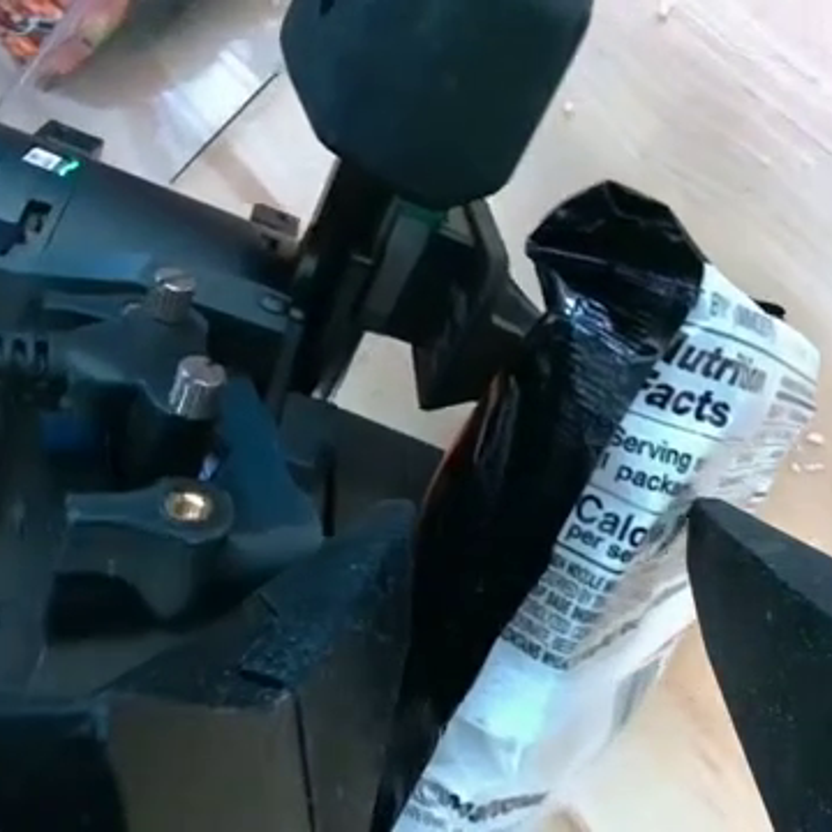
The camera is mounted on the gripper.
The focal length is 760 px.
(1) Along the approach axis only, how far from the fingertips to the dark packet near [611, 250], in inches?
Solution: The dark packet near [611, 250] is 0.7 inches ahead.
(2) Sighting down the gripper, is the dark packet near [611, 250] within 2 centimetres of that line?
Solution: Nope.
